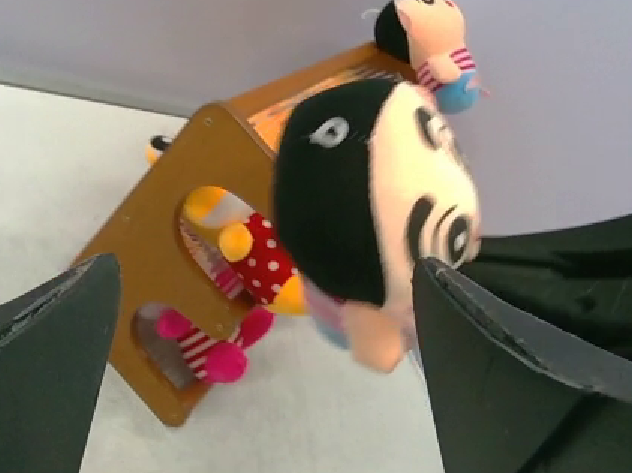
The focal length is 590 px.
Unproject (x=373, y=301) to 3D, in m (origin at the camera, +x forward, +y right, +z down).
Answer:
(0.256, 0.024, 0.028)

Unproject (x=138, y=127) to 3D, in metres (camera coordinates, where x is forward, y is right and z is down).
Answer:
(0.817, -0.252, -0.154)

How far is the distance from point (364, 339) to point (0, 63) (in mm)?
660

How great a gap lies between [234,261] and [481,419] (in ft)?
1.416

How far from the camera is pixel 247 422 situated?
2.221ft

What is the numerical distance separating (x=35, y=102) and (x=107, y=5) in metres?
0.152

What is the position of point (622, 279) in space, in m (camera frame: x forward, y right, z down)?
(0.255, 0.129, 0.018)

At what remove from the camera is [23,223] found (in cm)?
61.3

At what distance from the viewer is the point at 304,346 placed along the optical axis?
80.8cm

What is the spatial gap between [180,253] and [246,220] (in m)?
0.063

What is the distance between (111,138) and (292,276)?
0.401 metres

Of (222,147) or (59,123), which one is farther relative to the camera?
(59,123)

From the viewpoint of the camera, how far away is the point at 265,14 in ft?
2.752

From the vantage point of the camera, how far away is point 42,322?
0.333 ft

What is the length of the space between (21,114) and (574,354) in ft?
2.418

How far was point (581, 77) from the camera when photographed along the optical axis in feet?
2.816

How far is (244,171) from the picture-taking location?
44.0 centimetres

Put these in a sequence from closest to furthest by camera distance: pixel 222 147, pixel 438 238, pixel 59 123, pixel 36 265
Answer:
pixel 438 238 → pixel 222 147 → pixel 36 265 → pixel 59 123

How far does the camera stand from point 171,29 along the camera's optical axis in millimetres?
789

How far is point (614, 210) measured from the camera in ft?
2.735

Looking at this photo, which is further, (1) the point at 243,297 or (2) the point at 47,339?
(1) the point at 243,297

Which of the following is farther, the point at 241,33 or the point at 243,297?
the point at 241,33

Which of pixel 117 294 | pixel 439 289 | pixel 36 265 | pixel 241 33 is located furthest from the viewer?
pixel 241 33
